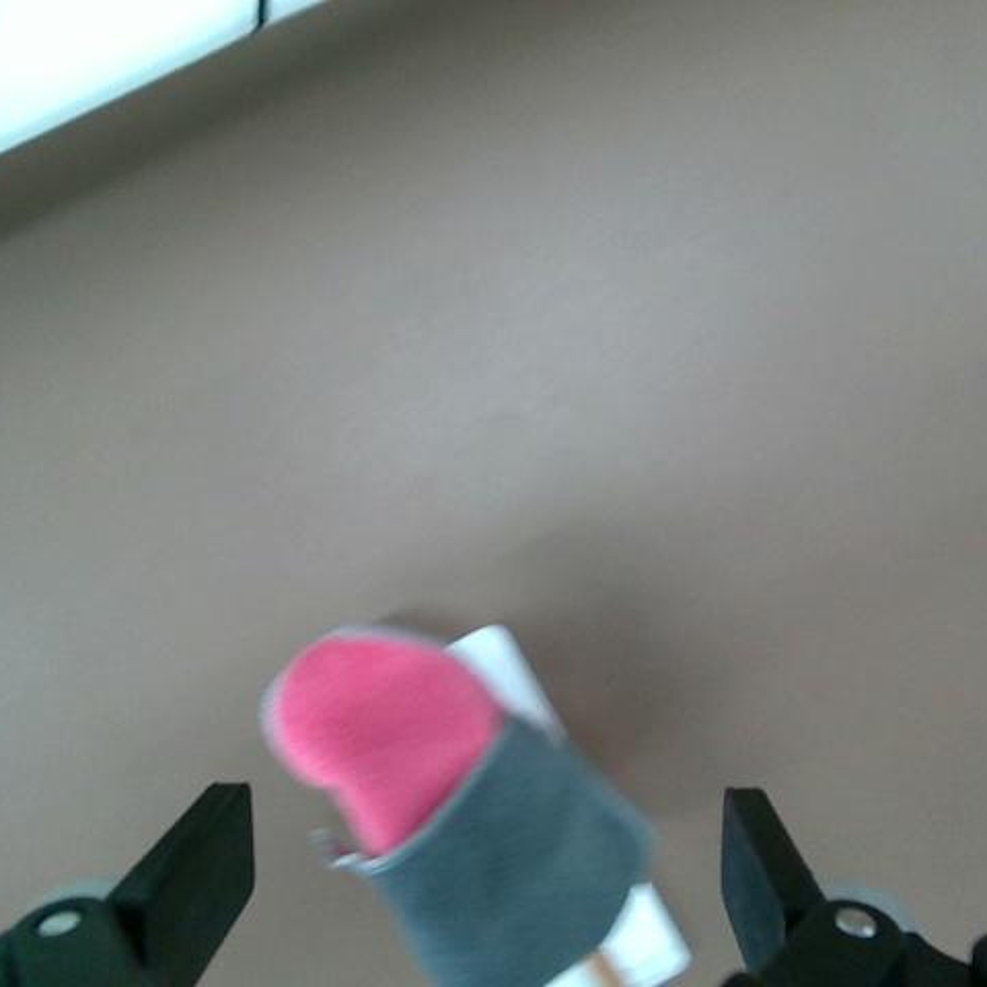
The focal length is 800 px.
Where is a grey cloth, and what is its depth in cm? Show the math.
Location: (506, 889)
Edge pixels: (412, 951), (608, 784)
Apparent span = √((608 − 412)² + (951 − 784)²) = 257 px
Physical span ≈ 11.7 cm
Depth = focal length × physical span ÷ apparent span = 800 × 11.7 ÷ 257 = 36.4 cm
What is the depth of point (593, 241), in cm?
45.4
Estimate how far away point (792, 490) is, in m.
0.466
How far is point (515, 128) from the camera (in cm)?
44.9
